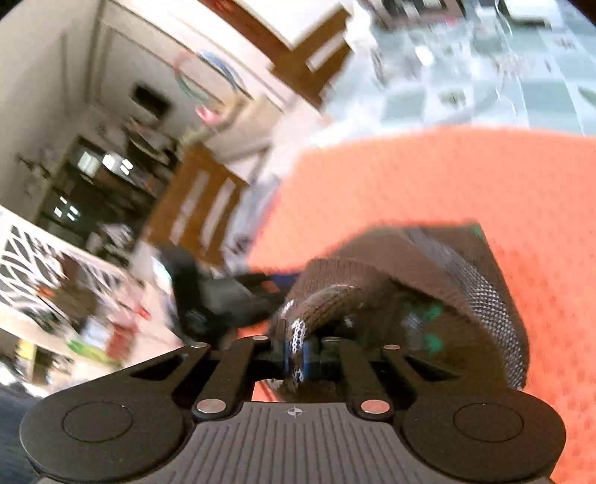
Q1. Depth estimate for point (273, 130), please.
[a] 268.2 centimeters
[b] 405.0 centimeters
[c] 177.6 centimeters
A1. a

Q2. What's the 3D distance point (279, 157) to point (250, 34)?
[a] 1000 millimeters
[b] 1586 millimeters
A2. b

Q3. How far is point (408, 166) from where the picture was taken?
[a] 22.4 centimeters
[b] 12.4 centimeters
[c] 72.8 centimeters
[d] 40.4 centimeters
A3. d

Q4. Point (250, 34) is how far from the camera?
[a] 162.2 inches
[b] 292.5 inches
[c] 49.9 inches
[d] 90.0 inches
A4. d

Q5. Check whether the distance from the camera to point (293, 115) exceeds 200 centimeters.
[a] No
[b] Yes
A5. b

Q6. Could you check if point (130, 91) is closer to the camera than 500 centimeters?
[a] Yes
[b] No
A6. a

